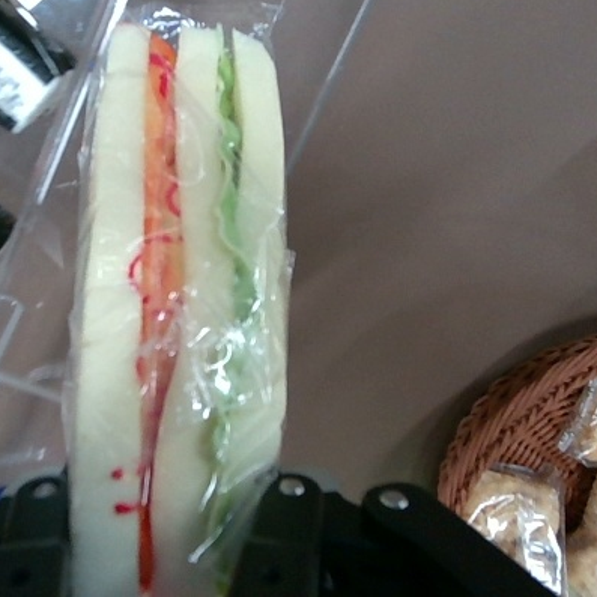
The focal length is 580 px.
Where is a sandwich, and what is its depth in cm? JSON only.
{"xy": [182, 280], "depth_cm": 12.1}
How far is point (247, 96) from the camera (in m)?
0.144
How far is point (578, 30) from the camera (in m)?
0.345
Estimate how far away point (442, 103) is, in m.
0.350
